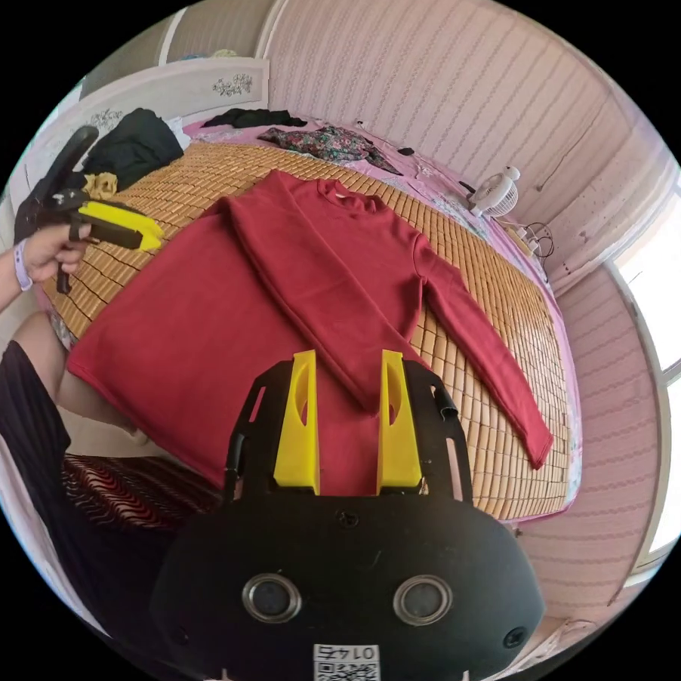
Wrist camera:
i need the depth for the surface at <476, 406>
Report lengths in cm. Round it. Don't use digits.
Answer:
Twenty-nine centimetres.
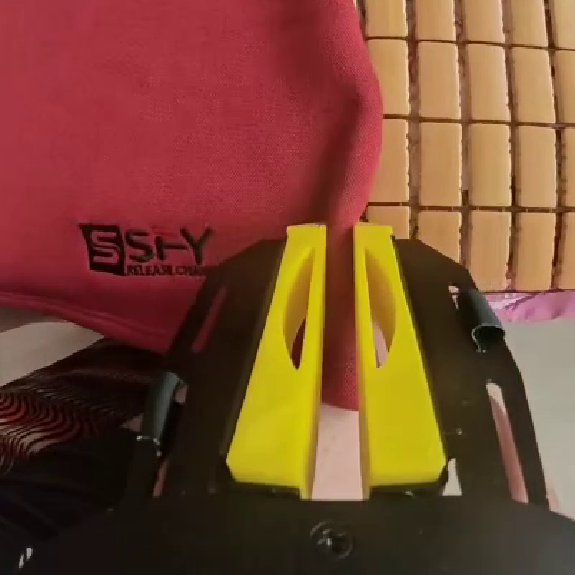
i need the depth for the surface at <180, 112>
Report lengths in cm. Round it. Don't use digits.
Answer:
Seventeen centimetres.
